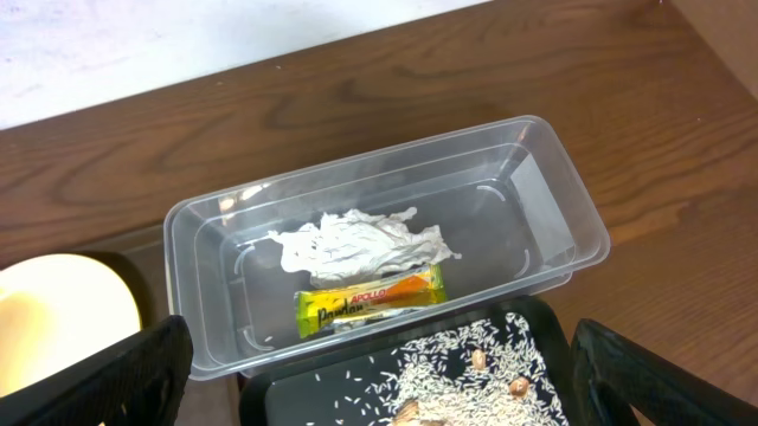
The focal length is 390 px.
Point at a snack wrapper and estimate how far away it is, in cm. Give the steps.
Pixel: (329, 308)
Opposite edges: (296, 316), (442, 281)
Apparent size = √((442 − 296)² + (316 − 281)²) = 150 px
True size ≈ 13.6 cm
Depth = focal length × true size ÷ apparent size = 390 × 13.6 ÷ 150 = 35.4 cm
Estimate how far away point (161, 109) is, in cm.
45.2
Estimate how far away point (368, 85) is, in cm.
46.8
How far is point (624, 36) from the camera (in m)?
0.504
